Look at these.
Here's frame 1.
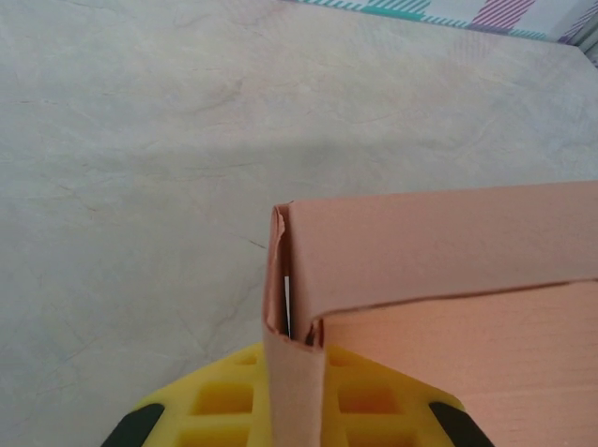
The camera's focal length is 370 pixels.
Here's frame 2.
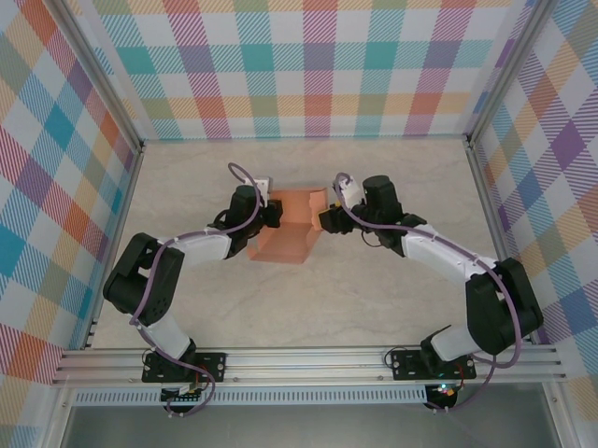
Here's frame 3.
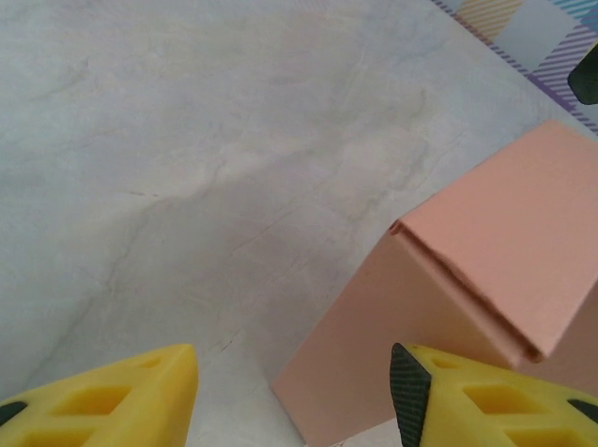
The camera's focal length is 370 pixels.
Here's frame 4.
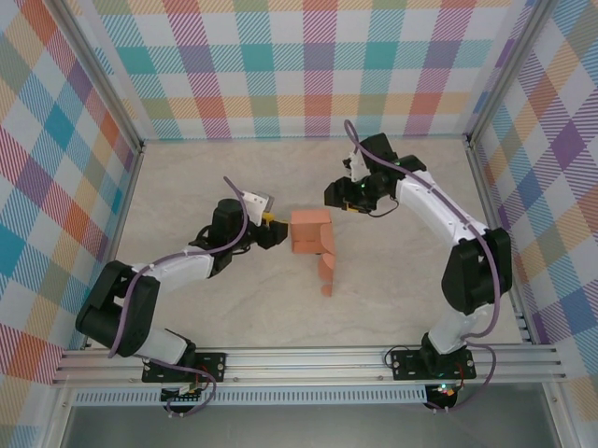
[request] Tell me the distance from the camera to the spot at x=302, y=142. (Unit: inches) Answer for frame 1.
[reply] 10.6 in from the camera.
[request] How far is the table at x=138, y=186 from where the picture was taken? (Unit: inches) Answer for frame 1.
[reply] 8.2 in from the camera.
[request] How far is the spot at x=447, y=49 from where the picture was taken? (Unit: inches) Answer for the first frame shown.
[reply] Estimated at 16.6 in.
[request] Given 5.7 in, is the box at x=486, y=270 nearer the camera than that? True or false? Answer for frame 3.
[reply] true
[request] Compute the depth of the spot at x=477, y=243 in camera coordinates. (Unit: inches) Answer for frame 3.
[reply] Around 3.5 in.
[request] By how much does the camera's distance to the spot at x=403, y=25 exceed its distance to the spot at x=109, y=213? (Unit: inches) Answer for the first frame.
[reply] by 8.7 in
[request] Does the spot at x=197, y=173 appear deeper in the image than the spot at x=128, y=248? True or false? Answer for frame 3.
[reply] true
